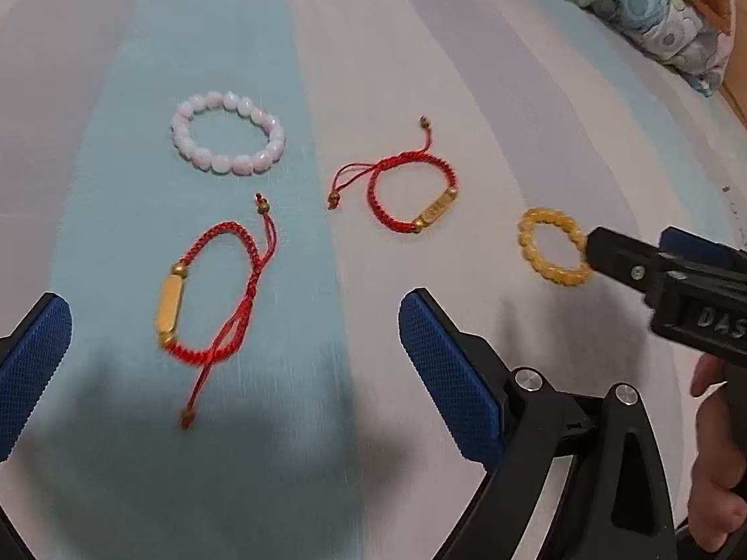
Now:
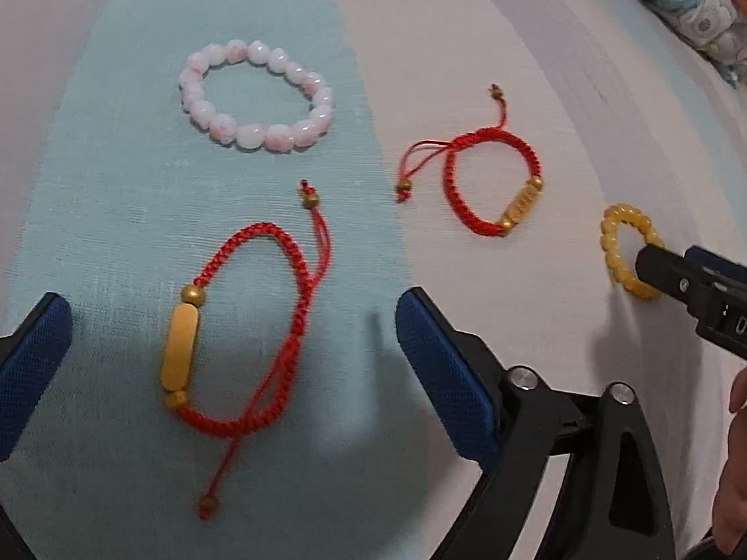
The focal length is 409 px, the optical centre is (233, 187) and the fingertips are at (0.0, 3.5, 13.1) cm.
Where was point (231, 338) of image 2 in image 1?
[204, 298]
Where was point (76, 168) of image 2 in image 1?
[98, 186]
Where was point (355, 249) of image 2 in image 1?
[294, 241]
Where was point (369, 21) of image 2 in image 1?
[322, 70]
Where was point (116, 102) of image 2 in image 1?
[125, 139]
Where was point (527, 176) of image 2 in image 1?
[444, 187]
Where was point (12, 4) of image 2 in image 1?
[37, 56]
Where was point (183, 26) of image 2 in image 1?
[175, 79]
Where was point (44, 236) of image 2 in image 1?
[74, 233]
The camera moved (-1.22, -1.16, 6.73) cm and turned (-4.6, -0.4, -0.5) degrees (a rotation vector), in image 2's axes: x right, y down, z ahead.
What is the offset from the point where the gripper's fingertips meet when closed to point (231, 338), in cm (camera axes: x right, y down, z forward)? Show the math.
Match in image 1: (204, 298)
Lens distortion: small
Without the rotation = (204, 298) rotated by (4.6, 0.4, 0.5) degrees = (207, 263)
Disparity in y = 263 - 338 = -75 px
Pixels from centre = 263 - 187 = 76 px
Depth = (focal length * move down - pixels from centre * move ahead) / disparity = (409 * (-1.16) - 76 * 6.73) / (-75) = (-474.44 - 511.48) / (-75) = -985.92 / (-75) = 13.1 cm
Right of the camera ≈ -0.1 cm
Down from the camera ≈ 5.1 cm
Offset = (right, down, depth) - fingertips = (-0.1, 5.1, 13.1) - (0.0, 3.5, 13.1) = (-0.1, 1.6, 0.0) cm
Would the fingertips close on that exact spot? maybe
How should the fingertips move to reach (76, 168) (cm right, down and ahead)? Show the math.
Match in image 1: (98, 186)
Lens distortion: small
Without the rotation = (98, 186) rotated by (4.6, 0.4, 0.5) degrees = (101, 152)
Disparity in x = 101 - 76 = 25 px
Pixels from centre = 101 - 233 = -132 px
Depth = (focal length * move right - pixels from centre * move ahead) / disparity = (409 * (-1.22) - (-132) * 6.73) / 25 = (-498.98 - (-888.36)) / 25 = 389.38 / 25 = 15.6 cm
Right of the camera ≈ -6.3 cm
Down from the camera ≈ -0.8 cm
Offset = (right, down, depth) - fingertips = (-6.3, -0.8, 15.6) - (0.0, 3.5, 13.1) = (-6.3, -4.3, 2.5) cm
Would the fingertips close on that exact spot? no
